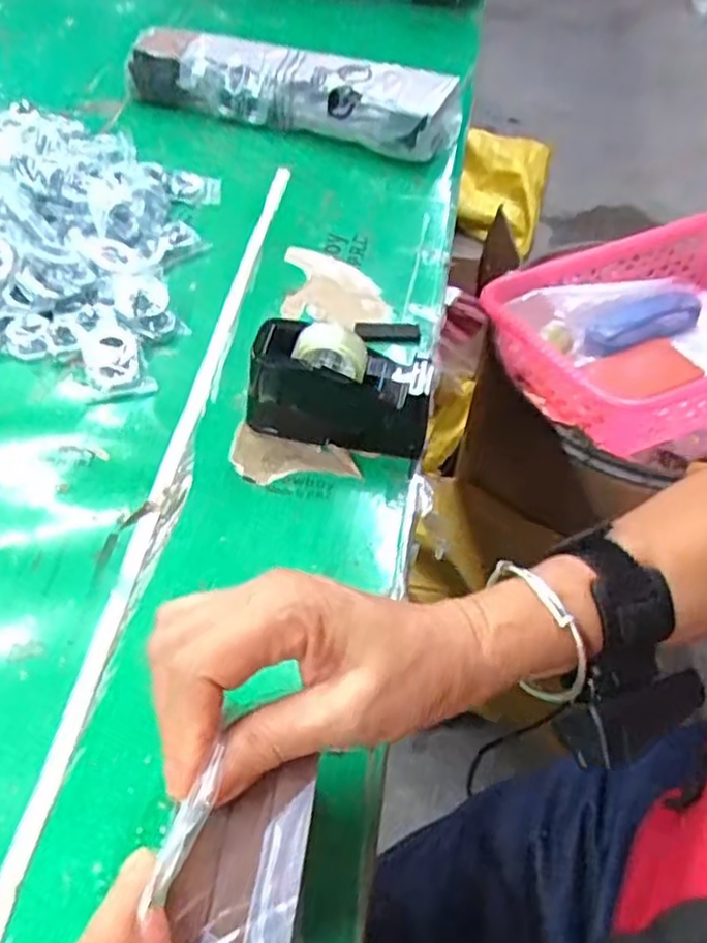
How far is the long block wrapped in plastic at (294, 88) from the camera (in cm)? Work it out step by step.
Edges: (127, 61), (459, 123)
Real size ≈ 31.9 cm
Apparent size = sqrt((459 - 127)^2 + (123 - 61)^2) = 338 px
Focal length ≈ 760 px
Distance from the camera = focal length * real size / apparent size = 760 * 31.9 / 338 = 71.7 cm
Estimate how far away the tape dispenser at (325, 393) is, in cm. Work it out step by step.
Edges: (248, 374), (429, 402)
Real size ≈ 11.6 cm
Apparent size = sqrt((429 - 248)^2 + (402 - 374)^2) = 183 px
Distance from the camera = focal length * real size / apparent size = 760 * 11.6 / 183 = 48.2 cm
